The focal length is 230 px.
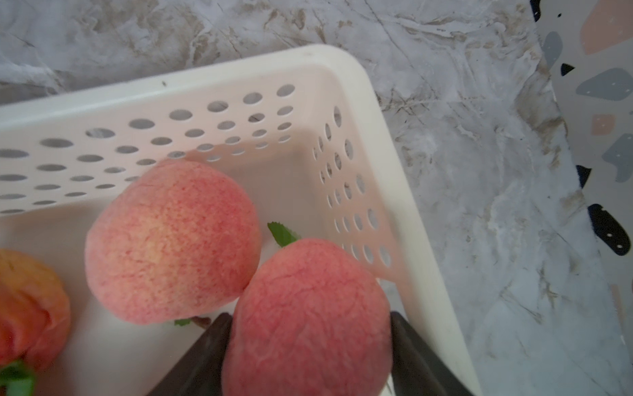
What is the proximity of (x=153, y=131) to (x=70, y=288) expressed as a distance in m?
0.11

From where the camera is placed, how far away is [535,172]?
7.96 inches

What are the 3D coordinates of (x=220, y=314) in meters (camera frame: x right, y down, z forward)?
(-0.038, 0.044, 0.091)

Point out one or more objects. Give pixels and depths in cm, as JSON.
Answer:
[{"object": "basket", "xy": [236, 73], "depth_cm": 8.6}, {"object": "pink peach", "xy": [306, 292], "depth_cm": 7.5}]

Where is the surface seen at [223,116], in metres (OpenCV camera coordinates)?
(-0.043, -0.035, 0.104)

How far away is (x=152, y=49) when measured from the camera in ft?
0.52

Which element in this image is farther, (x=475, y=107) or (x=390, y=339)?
(x=475, y=107)

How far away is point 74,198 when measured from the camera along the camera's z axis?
0.12m

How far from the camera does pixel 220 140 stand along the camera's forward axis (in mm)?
121

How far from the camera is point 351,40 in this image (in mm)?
189

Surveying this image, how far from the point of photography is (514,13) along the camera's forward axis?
0.738 feet

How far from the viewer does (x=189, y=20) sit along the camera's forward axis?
0.17 m

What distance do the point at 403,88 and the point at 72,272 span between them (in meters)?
0.26

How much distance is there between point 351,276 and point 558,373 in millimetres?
219

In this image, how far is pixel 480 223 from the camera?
18.6 centimetres

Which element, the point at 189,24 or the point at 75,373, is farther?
the point at 189,24

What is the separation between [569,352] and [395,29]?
27.8 centimetres
